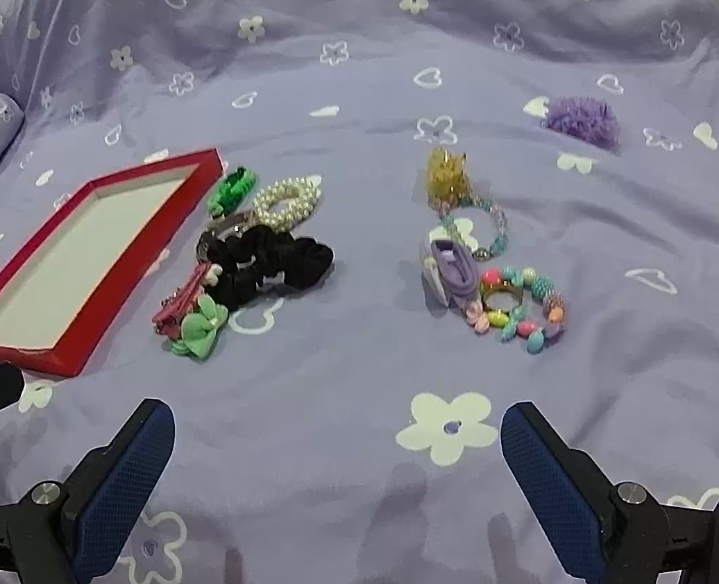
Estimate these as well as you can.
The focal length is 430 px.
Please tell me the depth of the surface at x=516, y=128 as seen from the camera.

Close to 36.9 centimeters.

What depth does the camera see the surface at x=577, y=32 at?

43.6 centimeters or so.

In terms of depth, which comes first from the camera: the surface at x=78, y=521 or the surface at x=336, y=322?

Going with the surface at x=78, y=521.

